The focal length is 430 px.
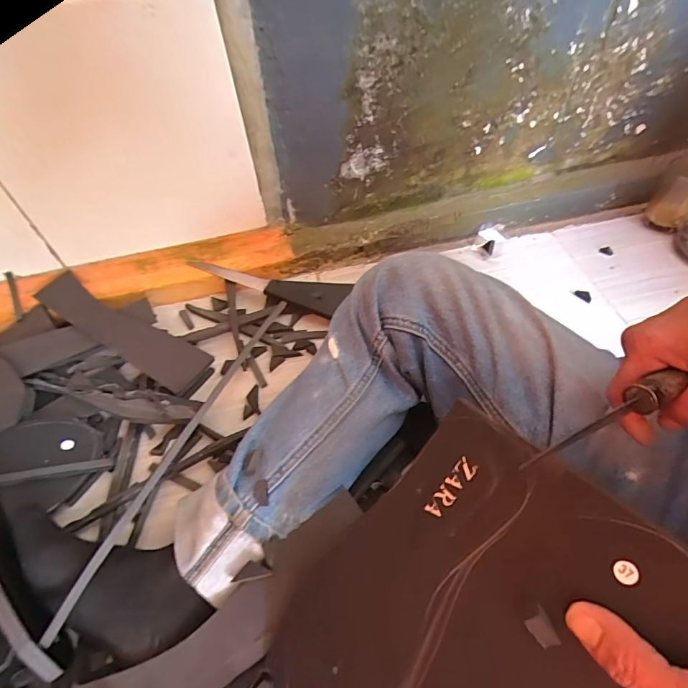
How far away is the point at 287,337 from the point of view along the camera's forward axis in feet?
1.975

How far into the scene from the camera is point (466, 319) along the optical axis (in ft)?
1.278

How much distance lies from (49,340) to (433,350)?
502 mm

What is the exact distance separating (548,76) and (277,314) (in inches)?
19.51

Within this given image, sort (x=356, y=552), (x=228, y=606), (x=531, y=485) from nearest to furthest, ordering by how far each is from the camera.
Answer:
1. (x=531, y=485)
2. (x=356, y=552)
3. (x=228, y=606)

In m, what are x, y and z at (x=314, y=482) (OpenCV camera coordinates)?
(-0.027, 0.127, 0.398)

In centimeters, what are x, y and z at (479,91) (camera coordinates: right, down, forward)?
(18.3, -34.1, 58.6)

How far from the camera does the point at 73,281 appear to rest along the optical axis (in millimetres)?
612

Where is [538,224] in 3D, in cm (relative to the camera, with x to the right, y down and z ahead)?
(32.3, -19.9, 72.2)

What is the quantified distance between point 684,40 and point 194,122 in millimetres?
673

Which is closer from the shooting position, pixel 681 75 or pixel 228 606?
pixel 228 606

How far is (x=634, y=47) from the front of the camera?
0.588 metres

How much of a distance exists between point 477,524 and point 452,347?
17.0 cm

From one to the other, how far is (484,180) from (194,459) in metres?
0.594

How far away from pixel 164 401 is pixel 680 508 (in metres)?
0.494

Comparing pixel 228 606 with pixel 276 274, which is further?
pixel 276 274

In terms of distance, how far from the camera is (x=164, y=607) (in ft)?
1.184

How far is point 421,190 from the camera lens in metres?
0.684

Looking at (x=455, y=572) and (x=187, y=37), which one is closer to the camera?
(x=455, y=572)

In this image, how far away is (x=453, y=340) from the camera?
39.7 centimetres

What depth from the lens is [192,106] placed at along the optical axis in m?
0.525

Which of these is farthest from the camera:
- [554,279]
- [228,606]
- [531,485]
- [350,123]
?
[554,279]

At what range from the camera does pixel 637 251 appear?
678 millimetres
